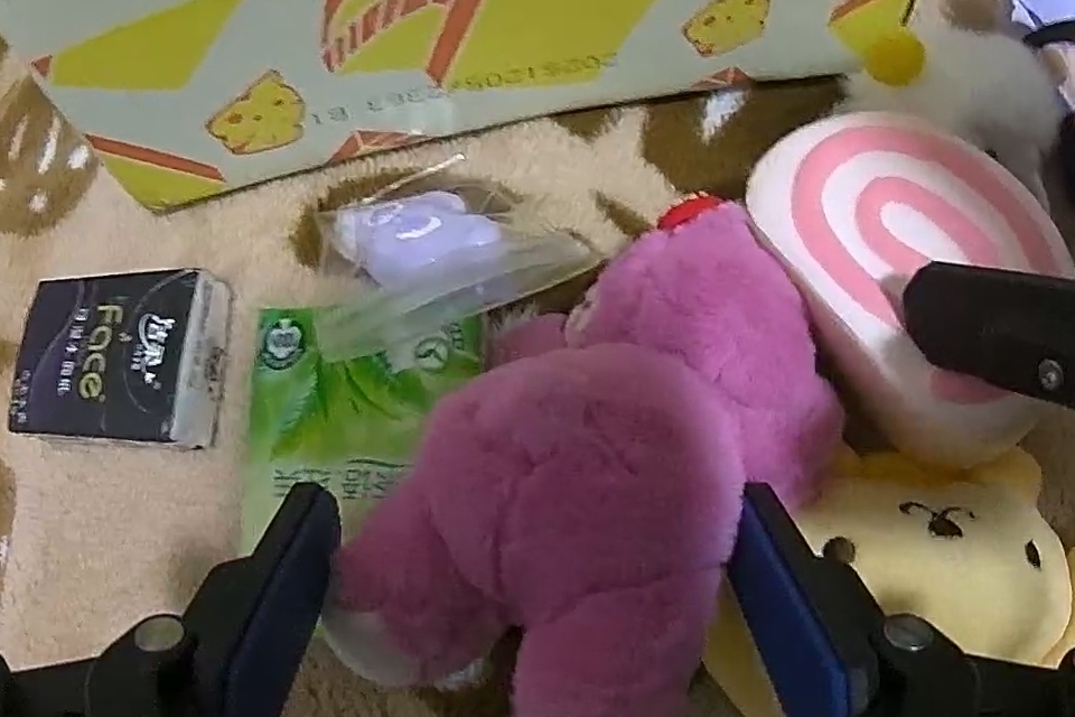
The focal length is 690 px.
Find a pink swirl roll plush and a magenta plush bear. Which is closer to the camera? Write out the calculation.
Pink swirl roll plush: at (853, 199), depth ≈ 13.2 cm
Magenta plush bear: at (568, 503), depth ≈ 9.5 cm
Compare the depths: 9.5 < 13.2
Closer: magenta plush bear
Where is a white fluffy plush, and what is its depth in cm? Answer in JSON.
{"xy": [984, 89], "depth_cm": 14.5}
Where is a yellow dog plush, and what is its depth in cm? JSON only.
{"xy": [960, 548], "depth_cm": 11.1}
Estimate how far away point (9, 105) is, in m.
0.243
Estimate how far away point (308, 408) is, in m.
0.137
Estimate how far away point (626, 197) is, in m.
0.183
